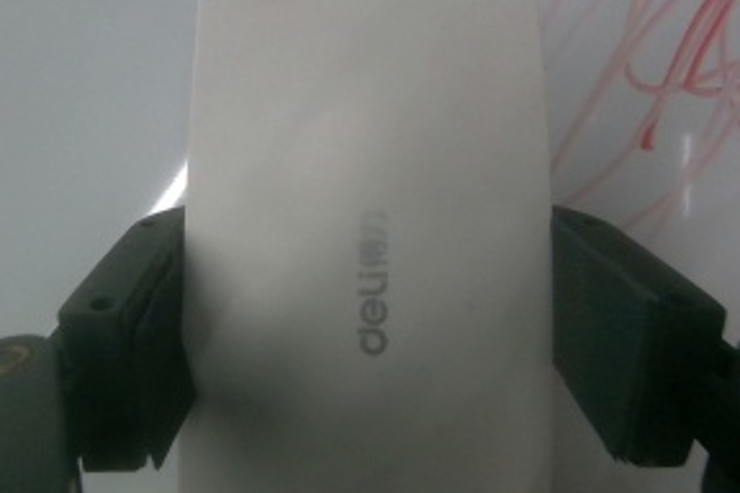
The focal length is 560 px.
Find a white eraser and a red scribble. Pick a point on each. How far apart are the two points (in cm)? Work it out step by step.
White eraser: at (366, 337), depth ≈ 8.7 cm
Red scribble: at (720, 73), depth ≈ 12.9 cm
Gap in the image plane ≈ 10.1 cm
Depth gap = 12.9 - 8.7 = 4.2 cm
Distance = √(gap in the image plane² + depth gap²) = √(10.1² + 4.2²) = 10.9 cm
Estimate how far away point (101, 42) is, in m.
0.127
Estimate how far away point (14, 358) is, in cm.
6.6
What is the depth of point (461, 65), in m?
0.095
